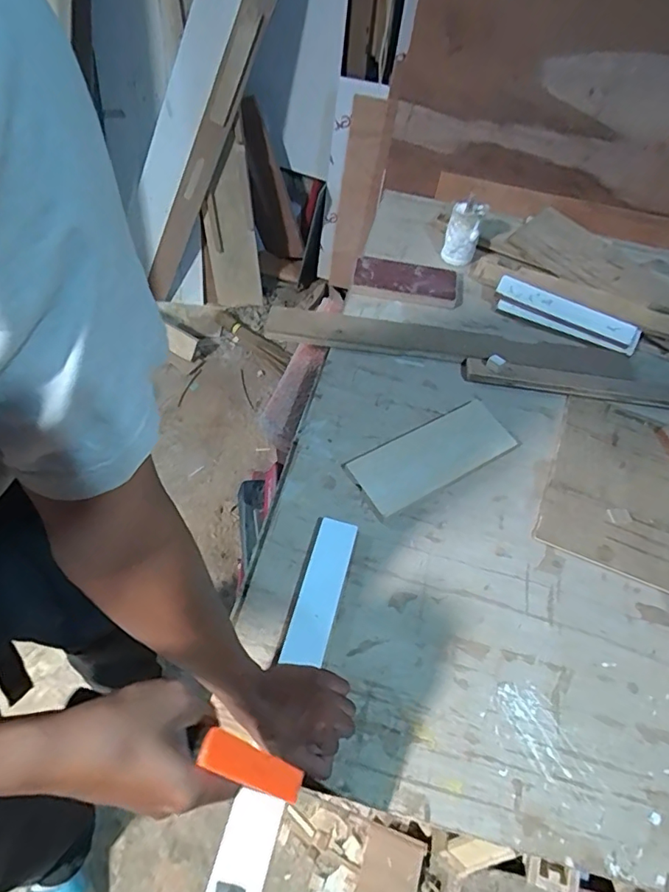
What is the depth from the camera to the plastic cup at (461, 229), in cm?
95.6
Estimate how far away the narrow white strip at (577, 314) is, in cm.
90.3
